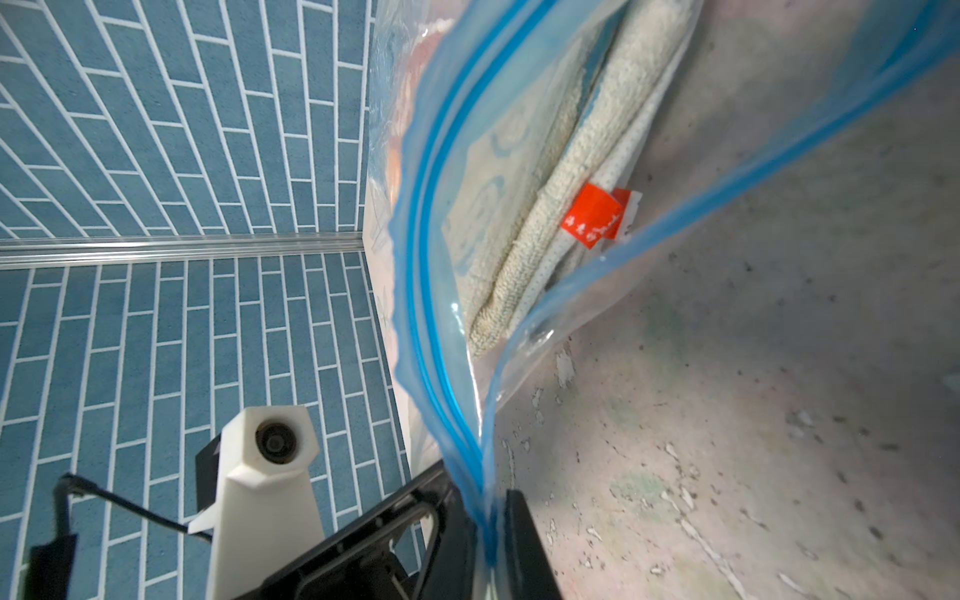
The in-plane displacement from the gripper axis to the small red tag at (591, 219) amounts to 0.04 m to the right and 0.06 m up.
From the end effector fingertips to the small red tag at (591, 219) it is 0.09 m.
